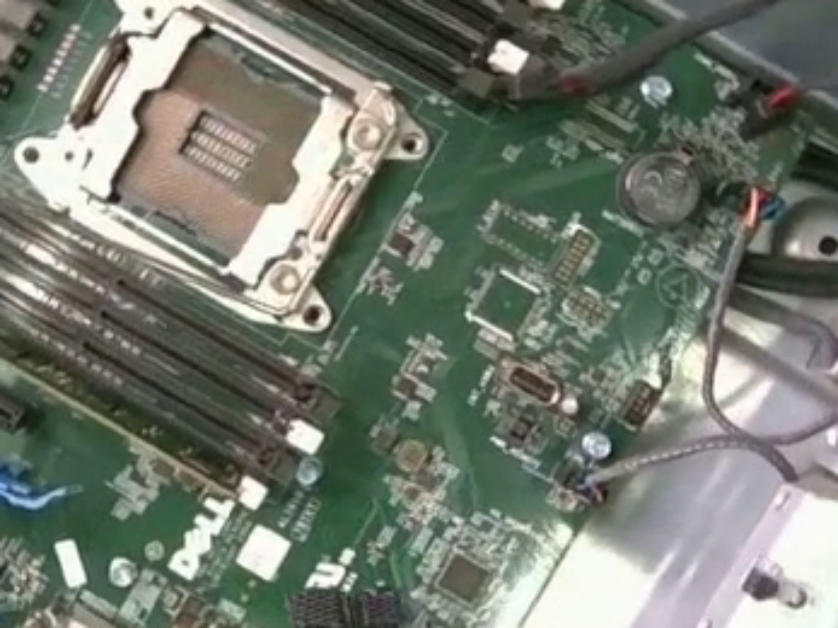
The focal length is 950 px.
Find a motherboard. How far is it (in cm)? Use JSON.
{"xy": [117, 278], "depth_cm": 27.4}
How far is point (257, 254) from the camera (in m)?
0.270
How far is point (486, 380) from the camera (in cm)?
27.3
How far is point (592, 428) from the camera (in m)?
0.272
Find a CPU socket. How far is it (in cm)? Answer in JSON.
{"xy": [218, 150], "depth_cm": 27.4}
